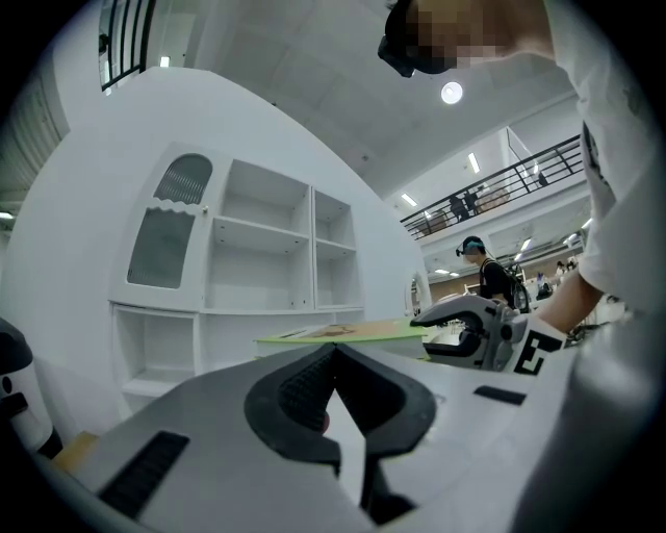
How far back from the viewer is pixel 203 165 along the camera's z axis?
45.7cm

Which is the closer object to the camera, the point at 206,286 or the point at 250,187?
the point at 206,286

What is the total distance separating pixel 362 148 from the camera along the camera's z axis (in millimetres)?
4528

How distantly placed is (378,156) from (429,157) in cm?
174.5

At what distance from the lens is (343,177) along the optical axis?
1.547m

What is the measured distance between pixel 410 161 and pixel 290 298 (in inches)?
229.85

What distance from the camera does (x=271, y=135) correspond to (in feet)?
3.494

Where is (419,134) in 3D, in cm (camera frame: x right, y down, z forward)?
(275.5, -418.2, 377.3)

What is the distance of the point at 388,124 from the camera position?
12.123ft

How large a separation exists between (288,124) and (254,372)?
1.978 m

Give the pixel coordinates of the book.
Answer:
(334, 334)

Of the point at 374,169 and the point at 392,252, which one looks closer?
the point at 392,252

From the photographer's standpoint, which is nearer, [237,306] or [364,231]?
[237,306]

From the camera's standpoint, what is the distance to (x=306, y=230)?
0.737 meters

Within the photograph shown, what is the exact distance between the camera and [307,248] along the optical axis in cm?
70.3

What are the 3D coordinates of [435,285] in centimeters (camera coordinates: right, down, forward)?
(457.8, 90.4, 631.2)

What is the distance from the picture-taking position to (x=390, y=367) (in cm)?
6.6

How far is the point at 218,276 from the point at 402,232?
2153 millimetres
